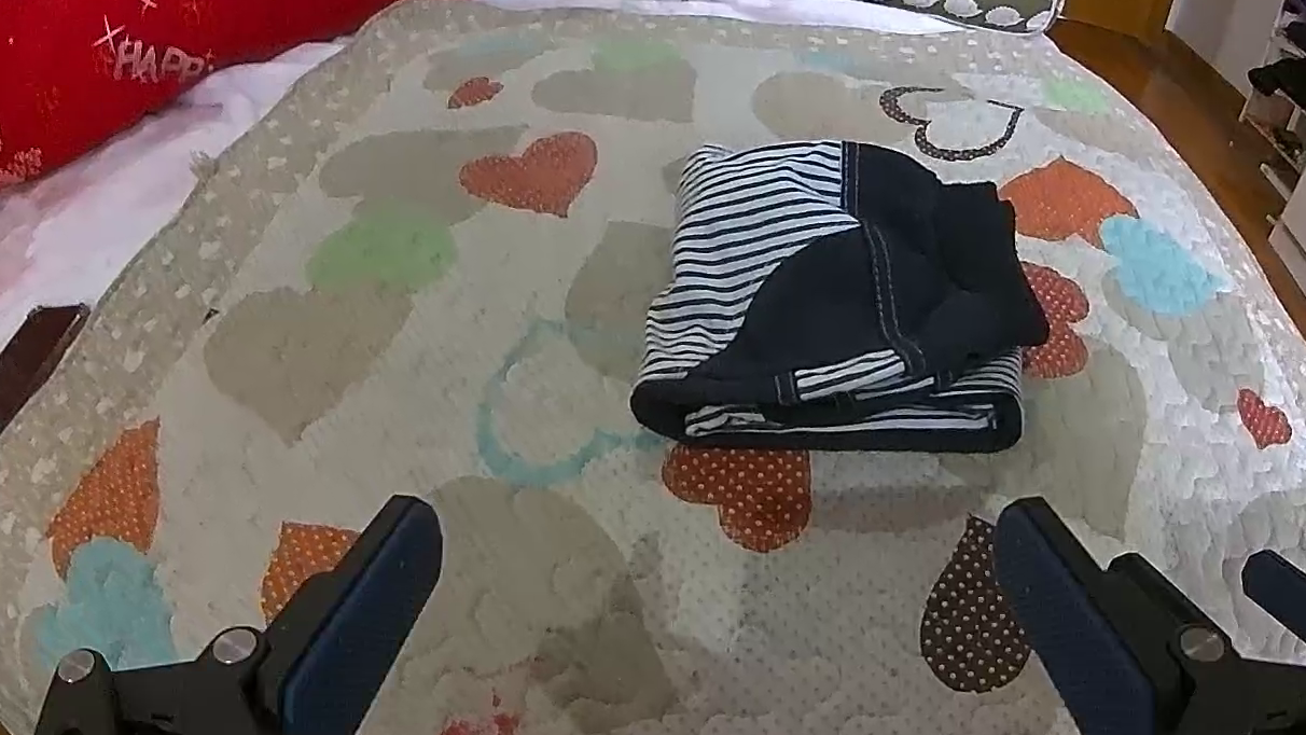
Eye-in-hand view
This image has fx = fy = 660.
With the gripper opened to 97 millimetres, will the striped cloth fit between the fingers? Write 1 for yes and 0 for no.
0
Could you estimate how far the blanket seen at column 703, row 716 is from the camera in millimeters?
188
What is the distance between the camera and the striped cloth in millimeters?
273
